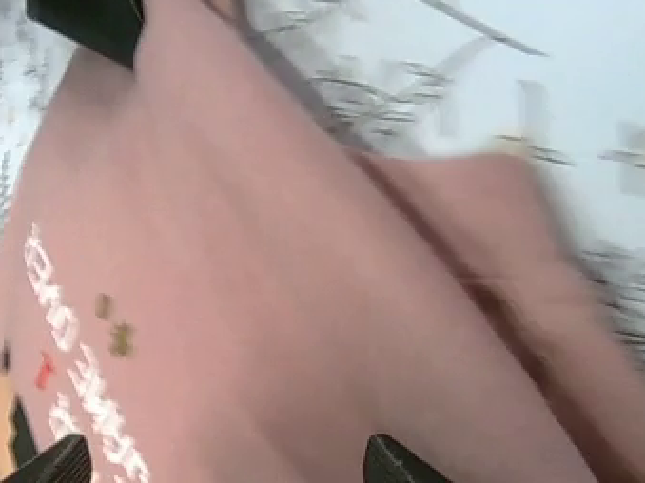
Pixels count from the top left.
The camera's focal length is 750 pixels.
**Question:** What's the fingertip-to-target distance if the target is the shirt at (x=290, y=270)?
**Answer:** 1.7 in

